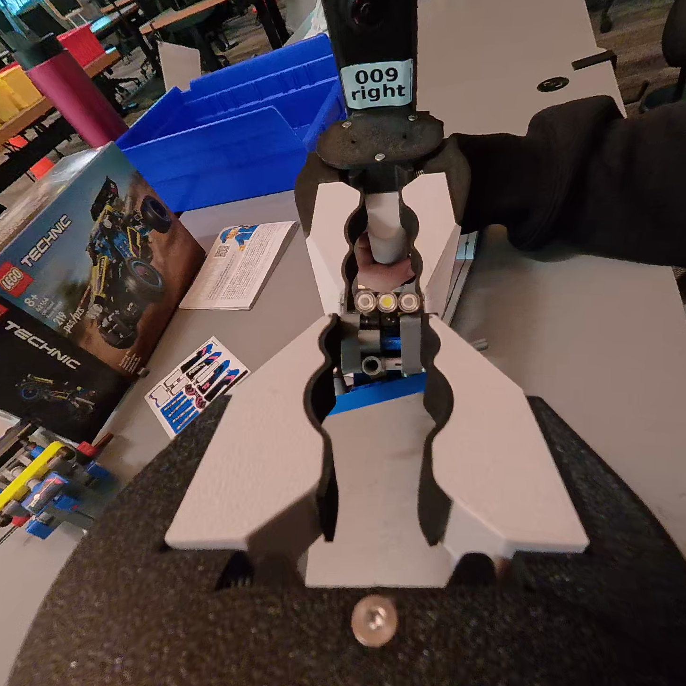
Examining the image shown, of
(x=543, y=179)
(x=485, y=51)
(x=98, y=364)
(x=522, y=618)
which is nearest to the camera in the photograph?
(x=522, y=618)

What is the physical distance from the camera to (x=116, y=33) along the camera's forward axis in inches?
189.14

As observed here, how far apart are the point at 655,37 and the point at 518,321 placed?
8.135ft

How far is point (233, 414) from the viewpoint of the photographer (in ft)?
0.300

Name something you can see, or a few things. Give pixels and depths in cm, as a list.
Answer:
- toy box (72, 280): 35.3 cm
- grey table (562, 348): 24.5 cm

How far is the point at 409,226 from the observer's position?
20.5 cm

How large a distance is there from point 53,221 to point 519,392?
394mm

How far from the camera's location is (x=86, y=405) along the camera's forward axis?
356mm

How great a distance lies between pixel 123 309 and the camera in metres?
0.391

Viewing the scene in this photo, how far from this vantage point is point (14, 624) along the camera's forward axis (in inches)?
10.96

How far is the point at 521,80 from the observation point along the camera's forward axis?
1.606 feet

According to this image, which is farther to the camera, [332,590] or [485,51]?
[485,51]

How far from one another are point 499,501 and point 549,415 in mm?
30

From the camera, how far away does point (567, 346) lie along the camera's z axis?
0.799 ft

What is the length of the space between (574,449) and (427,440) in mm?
171

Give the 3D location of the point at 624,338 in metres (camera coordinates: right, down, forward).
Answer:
(0.185, -0.002, 0.232)

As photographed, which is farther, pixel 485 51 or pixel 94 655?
pixel 485 51

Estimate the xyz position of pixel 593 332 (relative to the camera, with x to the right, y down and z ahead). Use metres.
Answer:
(0.172, -0.006, 0.242)
